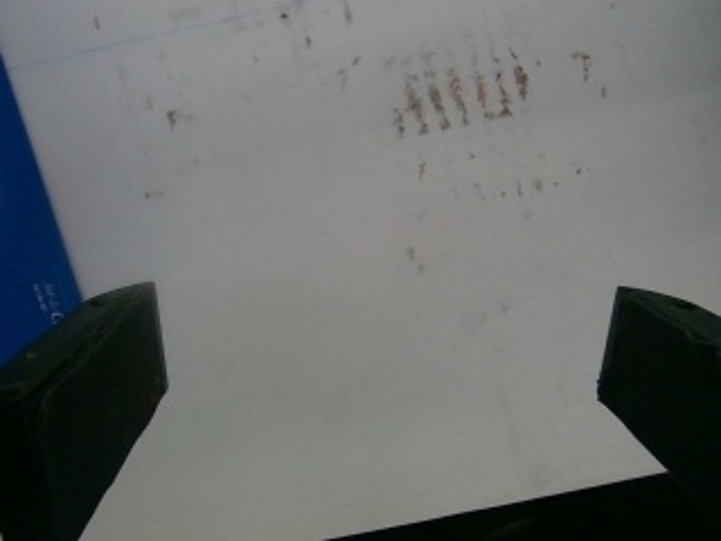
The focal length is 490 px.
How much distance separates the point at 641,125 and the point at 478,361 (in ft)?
0.50

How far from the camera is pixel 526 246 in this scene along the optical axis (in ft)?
0.90

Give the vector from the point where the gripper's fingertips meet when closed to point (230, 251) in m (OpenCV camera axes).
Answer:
(-0.073, -0.018, 0.148)

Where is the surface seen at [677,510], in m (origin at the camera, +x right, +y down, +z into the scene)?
(0.204, 0.155, 0.326)

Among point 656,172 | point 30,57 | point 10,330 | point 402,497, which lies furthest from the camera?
point 402,497

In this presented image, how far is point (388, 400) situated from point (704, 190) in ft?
0.68

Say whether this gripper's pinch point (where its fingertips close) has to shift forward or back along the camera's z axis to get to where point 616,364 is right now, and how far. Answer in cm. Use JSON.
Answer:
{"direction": "back", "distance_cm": 1.7}

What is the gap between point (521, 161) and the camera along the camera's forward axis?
0.27 m

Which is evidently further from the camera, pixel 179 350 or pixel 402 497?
pixel 402 497

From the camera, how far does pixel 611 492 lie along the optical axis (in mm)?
321

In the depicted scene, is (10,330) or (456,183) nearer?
(10,330)

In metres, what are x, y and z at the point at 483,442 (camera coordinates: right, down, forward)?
(0.072, 0.101, 0.292)

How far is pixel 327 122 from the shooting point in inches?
10.00

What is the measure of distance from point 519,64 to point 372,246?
0.12 m

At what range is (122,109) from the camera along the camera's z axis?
0.806ft

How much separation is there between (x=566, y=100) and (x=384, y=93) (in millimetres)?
96

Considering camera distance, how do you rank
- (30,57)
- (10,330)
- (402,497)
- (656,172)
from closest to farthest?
(10,330)
(30,57)
(656,172)
(402,497)

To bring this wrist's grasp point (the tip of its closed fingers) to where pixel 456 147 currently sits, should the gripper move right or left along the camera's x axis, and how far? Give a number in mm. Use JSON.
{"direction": "right", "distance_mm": 47}

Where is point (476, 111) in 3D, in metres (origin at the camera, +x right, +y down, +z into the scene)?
(0.060, -0.083, 0.259)

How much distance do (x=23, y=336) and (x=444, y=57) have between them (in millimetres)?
240

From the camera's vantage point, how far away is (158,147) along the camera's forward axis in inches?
9.84

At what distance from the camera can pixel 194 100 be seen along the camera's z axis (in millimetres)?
247

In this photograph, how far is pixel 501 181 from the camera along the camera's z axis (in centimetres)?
26.6

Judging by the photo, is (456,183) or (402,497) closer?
(456,183)

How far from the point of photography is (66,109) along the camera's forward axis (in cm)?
24.4

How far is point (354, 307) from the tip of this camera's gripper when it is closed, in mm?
159

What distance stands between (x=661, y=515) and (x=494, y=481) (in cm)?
12.4
